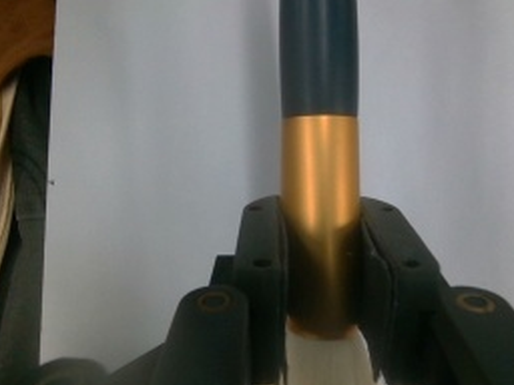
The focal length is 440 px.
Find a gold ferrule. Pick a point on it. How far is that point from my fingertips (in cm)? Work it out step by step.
Where the fingertips would meet: at (313, 231), depth ≈ 11.2 cm
Gold ferrule: at (318, 203), depth ≈ 7.8 cm
Ahead = object depth − fingertip depth = 7.8 − 11.2 = -3.4 cm
Right of the fingertips ≈ -0.2 cm
Down from the fingertips ≈ -0.7 cm
Total distance = √(ahead² + right² + down²) = √((-3.4)² + (-0.2)² + (-0.7)²) = 3.5 cm
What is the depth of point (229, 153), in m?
0.184
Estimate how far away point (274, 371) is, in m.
0.070
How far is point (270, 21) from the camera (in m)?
0.190
